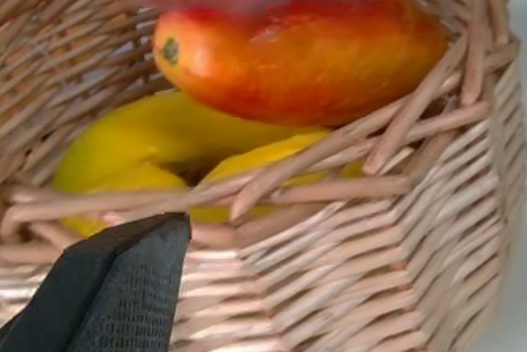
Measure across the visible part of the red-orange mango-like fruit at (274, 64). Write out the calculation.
True span ≈ 9.2 cm
Edge pixels: (178, 87), (440, 25)
Span in the image = √((440 - 178)² + (87 - 25)²) = 269 px
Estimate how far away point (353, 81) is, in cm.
20.1
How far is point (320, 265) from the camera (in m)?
0.156
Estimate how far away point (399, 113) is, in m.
0.152
